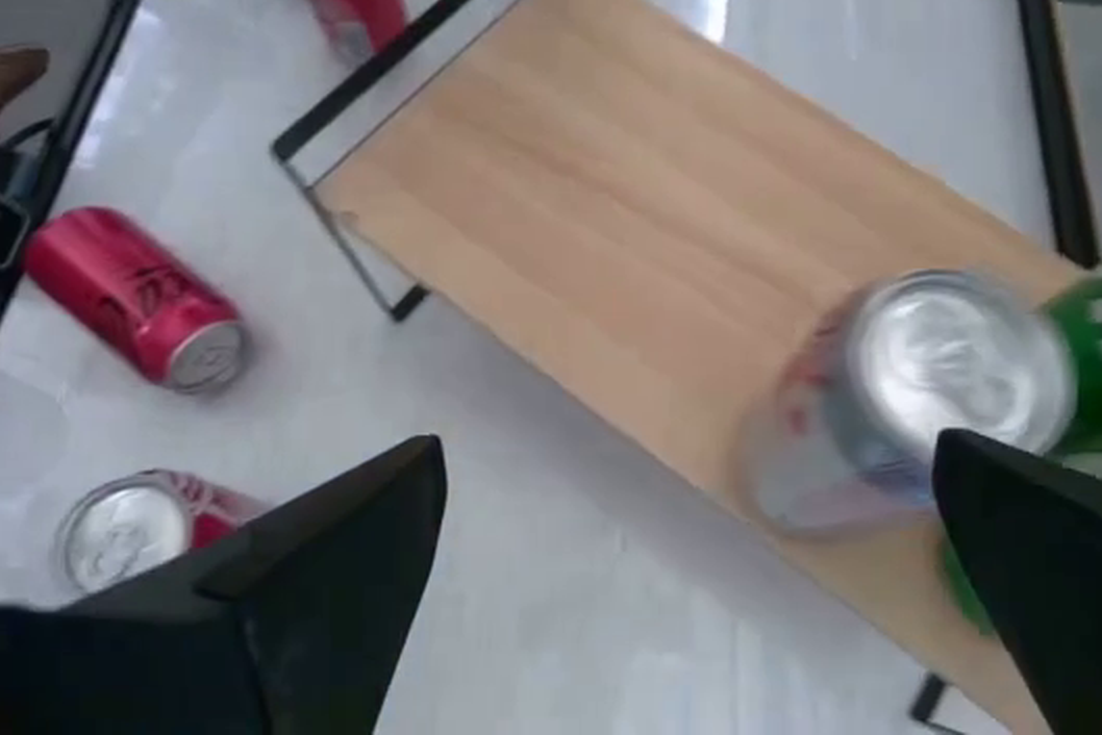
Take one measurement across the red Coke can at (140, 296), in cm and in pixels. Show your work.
Actual size ~ 5.8 cm
Edges: (105, 339), (174, 258)
Size in the image = sqrt((174 - 105)**2 + (339 - 258)**2) = 106 px
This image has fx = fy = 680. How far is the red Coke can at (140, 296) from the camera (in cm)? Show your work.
Distance = focal length * actual size / size in the image = 680 * 5.8 / 106 = 37.2 cm
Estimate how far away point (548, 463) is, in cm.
42.5
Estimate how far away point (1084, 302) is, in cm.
24.4
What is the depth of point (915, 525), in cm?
27.7
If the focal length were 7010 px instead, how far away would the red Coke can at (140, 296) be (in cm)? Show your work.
Distance = focal length * actual size / size in the image = 7010 * 5.8 / 106 = 383.6 cm
